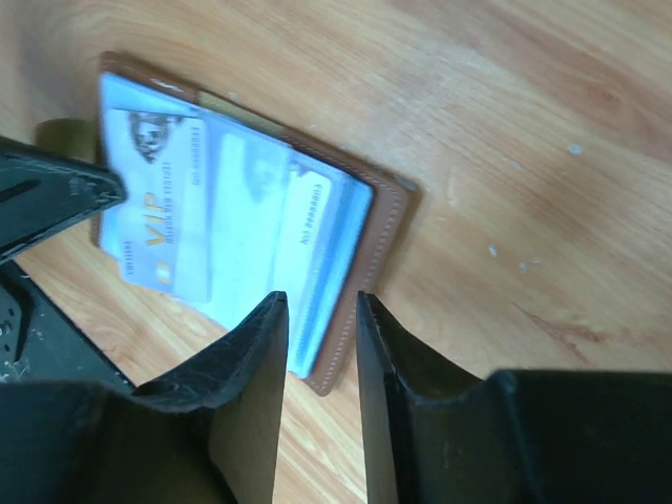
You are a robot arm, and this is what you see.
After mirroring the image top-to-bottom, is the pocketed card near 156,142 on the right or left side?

Left.

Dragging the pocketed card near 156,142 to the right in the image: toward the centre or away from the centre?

Toward the centre.

